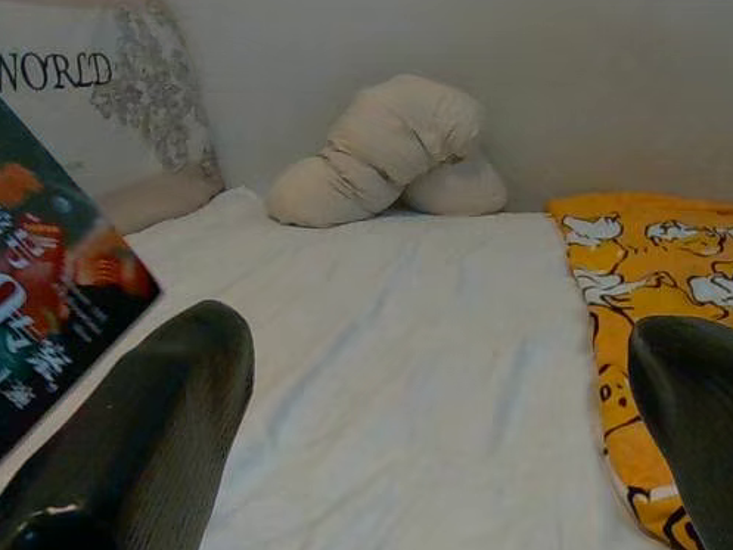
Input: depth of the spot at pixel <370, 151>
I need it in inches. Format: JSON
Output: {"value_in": 43.5}
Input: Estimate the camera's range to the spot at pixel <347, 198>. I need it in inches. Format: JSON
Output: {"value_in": 43.5}
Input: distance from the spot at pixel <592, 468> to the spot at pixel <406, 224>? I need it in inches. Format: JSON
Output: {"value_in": 27.5}
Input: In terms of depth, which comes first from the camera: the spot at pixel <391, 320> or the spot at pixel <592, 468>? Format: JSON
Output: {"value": "spot at pixel <592, 468>"}
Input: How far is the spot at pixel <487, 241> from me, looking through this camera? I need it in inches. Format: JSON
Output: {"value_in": 37.9}
